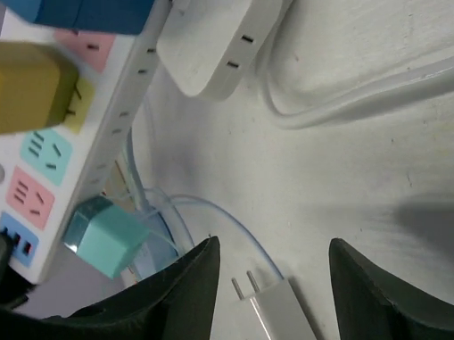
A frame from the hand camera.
1. Measuring the white power strip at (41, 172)'s sideways offset from the gripper along the camera's left-to-right axis, is it negative or positive?
negative
2. If the gripper needs to retreat from the white power strip, does it go right or left from the camera's viewpoint?
right
